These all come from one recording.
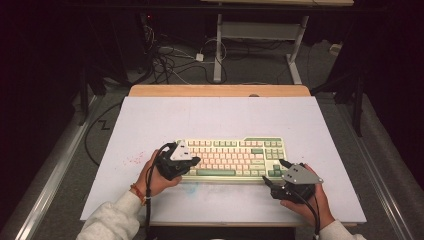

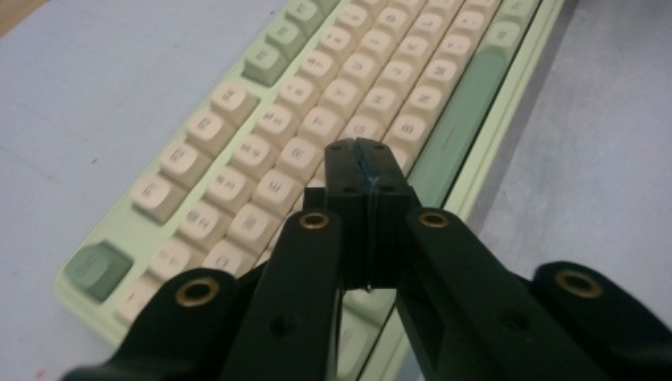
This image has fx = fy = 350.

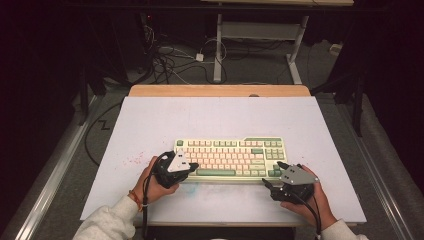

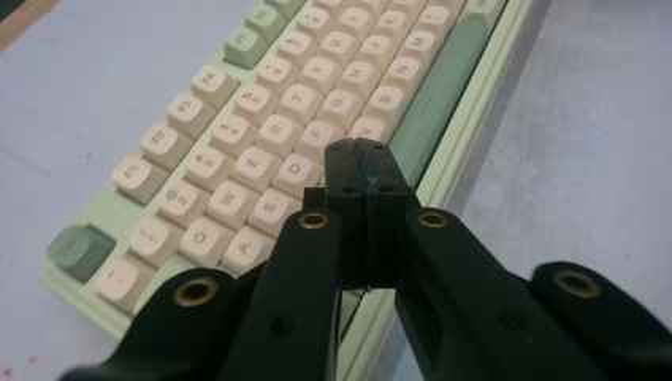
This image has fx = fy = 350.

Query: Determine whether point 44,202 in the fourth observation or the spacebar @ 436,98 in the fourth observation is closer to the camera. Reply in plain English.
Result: the spacebar @ 436,98 in the fourth observation
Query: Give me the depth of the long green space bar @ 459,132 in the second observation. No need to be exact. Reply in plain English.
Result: Around 6 inches.
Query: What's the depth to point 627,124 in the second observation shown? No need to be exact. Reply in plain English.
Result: Point 627,124 in the second observation shown sits about 7 inches away.
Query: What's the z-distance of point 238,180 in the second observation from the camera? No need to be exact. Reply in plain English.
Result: 6 inches, roughly.
